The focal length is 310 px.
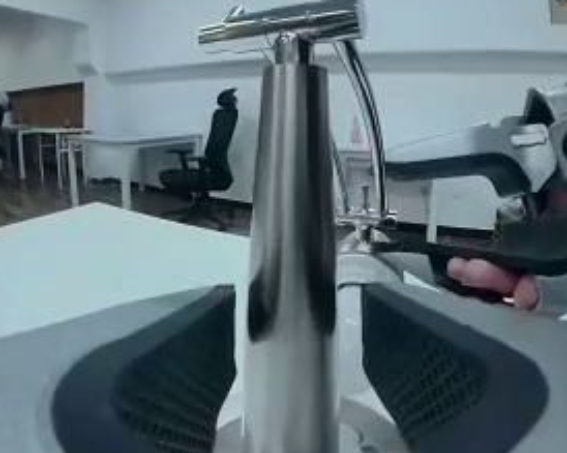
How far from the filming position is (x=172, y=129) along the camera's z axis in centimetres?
309.4

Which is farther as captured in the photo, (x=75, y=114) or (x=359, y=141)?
(x=75, y=114)

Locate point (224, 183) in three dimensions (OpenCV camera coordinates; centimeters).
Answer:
(-49.3, -35.0, 257.2)

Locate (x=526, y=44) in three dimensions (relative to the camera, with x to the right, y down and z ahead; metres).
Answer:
(1.725, -1.149, 1.564)

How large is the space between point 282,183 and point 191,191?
2522 mm

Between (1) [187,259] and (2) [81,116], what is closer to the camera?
(1) [187,259]

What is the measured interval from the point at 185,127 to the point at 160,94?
508mm

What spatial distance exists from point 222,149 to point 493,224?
222.3 centimetres

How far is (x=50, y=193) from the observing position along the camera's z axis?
3186 millimetres

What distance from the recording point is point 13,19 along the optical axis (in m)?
3.517

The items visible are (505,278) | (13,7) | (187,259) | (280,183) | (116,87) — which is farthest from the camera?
(116,87)

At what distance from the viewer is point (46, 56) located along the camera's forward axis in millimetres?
3471

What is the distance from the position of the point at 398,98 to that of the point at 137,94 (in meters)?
2.834

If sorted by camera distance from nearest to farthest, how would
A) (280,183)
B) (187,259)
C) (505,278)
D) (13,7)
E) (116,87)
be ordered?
(280,183) → (505,278) → (187,259) → (13,7) → (116,87)

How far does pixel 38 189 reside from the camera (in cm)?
328.9

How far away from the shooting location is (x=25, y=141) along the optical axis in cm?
384.7

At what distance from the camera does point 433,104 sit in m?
2.029

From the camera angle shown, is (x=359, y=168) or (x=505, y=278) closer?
(x=505, y=278)

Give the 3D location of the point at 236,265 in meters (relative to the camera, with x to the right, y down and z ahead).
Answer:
(-0.067, 0.059, 0.467)

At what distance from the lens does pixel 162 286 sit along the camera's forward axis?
1.344ft

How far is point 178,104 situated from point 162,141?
0.617 m

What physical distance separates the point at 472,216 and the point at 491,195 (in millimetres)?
212

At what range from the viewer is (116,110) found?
11.035ft
